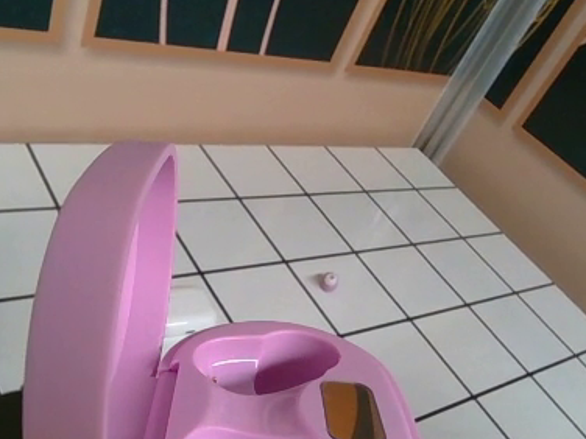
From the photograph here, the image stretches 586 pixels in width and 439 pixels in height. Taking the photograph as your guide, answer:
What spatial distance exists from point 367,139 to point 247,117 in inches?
9.26

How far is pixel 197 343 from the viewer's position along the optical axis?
103 mm

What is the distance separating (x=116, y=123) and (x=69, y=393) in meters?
0.635

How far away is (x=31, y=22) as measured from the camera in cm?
54.5

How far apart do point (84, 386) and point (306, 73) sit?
2.431ft

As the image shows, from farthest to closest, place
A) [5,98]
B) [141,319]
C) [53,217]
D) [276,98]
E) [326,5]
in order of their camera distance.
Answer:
[276,98]
[326,5]
[5,98]
[53,217]
[141,319]

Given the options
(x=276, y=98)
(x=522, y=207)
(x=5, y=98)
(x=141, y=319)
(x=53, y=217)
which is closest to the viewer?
(x=141, y=319)

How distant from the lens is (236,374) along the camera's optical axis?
0.350ft

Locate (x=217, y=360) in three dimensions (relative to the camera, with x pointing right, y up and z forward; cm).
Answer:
(-1.3, -2.4, 10.4)

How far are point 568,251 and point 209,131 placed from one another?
1.699 feet

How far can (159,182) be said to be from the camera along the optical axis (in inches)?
3.74

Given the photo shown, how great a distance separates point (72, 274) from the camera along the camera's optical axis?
62 millimetres

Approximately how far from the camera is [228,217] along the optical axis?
0.643 meters

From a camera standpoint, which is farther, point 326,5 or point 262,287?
point 326,5

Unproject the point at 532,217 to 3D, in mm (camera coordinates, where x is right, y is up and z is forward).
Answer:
(344, 2, 906)

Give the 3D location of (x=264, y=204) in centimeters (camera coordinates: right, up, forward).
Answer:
(-3.2, 1.5, 68.9)

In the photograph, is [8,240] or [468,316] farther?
[468,316]

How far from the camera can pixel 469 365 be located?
615 mm

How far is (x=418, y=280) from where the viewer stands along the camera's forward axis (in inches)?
27.34

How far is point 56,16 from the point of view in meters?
0.554

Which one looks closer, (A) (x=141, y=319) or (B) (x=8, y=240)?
(A) (x=141, y=319)

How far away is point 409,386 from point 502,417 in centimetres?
9.8

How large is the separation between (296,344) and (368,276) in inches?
22.11
